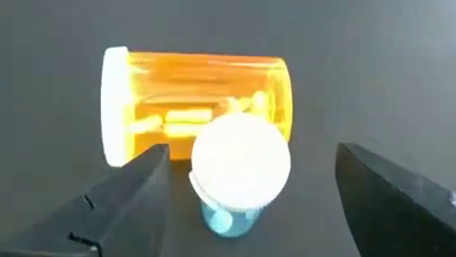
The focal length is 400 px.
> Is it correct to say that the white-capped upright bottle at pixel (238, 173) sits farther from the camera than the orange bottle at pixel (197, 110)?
No
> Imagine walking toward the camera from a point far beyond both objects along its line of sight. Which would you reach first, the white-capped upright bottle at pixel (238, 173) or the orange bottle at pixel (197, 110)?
The orange bottle
